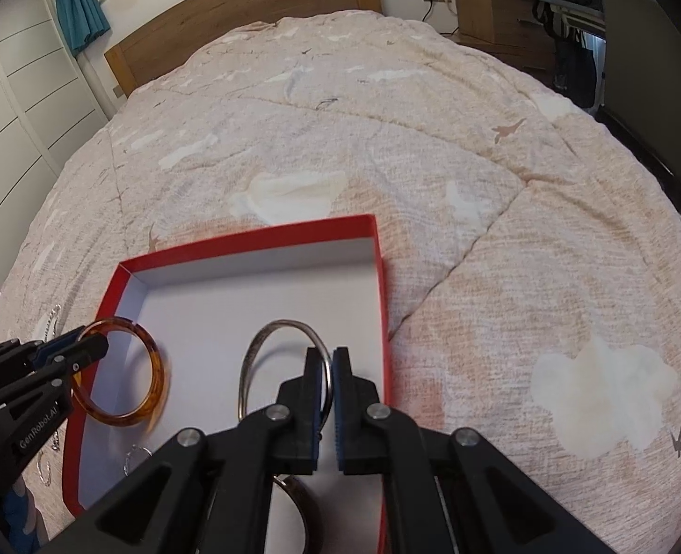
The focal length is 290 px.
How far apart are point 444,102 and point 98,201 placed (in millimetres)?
565

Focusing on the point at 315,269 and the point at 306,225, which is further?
the point at 315,269

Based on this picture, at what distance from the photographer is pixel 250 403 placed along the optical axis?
0.139m

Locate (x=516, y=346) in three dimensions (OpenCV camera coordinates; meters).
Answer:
(0.087, 0.034, 0.119)

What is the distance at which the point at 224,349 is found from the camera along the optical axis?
160 mm

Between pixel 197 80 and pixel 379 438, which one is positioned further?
pixel 197 80

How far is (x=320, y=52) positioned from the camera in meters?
0.590

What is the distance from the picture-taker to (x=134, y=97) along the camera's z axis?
93.8cm

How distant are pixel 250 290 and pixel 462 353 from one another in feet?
0.429

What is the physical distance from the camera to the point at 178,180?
0.989ft

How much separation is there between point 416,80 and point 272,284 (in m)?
0.373

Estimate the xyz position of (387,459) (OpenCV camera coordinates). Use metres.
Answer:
(0.013, 0.048, 0.064)

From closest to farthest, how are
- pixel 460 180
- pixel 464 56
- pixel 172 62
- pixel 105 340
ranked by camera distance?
1. pixel 105 340
2. pixel 460 180
3. pixel 464 56
4. pixel 172 62

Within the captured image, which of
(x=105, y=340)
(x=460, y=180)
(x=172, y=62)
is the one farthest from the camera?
(x=172, y=62)

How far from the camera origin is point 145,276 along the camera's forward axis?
18.8 centimetres

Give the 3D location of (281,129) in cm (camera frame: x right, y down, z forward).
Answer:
(-7.2, -18.6, 32.3)

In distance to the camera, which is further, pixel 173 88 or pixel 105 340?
pixel 173 88

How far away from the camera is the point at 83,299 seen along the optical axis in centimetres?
21.4

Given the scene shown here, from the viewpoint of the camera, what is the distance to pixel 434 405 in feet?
0.374

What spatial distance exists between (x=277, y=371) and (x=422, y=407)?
0.078 m

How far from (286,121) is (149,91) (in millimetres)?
1150

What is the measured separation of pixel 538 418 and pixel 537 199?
0.153 meters

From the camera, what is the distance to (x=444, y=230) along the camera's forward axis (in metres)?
0.171
